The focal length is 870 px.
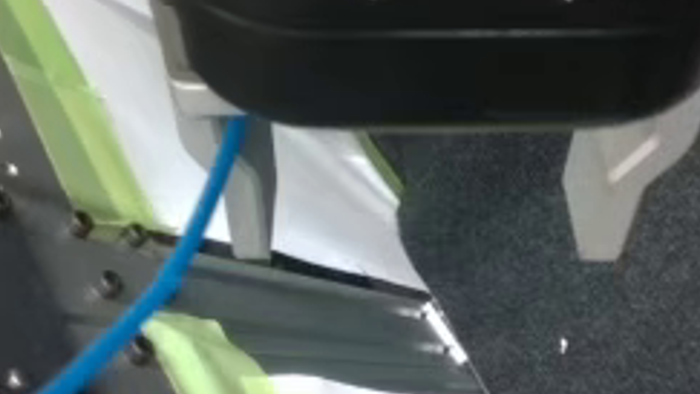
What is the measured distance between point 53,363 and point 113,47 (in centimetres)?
26.6

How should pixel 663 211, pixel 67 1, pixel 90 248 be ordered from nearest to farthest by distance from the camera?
pixel 90 248, pixel 67 1, pixel 663 211

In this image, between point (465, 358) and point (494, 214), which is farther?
point (494, 214)

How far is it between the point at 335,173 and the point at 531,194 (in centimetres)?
15.5

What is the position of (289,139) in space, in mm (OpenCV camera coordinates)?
(-45, -43, 650)

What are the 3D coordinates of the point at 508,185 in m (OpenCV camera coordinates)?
(0.116, -0.008, 0.640)

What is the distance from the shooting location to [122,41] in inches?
20.08

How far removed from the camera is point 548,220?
24.14 inches

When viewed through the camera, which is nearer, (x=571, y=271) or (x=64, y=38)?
(x=64, y=38)

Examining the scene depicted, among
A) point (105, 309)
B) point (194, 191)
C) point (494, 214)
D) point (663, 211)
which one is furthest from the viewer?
point (494, 214)

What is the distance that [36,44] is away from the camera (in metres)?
0.42

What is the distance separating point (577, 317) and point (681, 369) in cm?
7.3

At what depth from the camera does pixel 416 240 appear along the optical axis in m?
0.67

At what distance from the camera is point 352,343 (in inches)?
18.94

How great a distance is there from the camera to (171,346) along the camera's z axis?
1.054 feet

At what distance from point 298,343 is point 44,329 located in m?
0.17

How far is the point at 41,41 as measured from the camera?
0.43 metres

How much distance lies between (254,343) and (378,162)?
0.43m

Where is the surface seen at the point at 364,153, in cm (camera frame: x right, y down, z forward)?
(1.3, -3.9, 78.9)

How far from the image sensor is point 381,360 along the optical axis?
495 millimetres

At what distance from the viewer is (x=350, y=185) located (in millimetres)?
693

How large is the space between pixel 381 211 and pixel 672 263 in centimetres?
23.3

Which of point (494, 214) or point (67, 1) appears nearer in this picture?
point (67, 1)
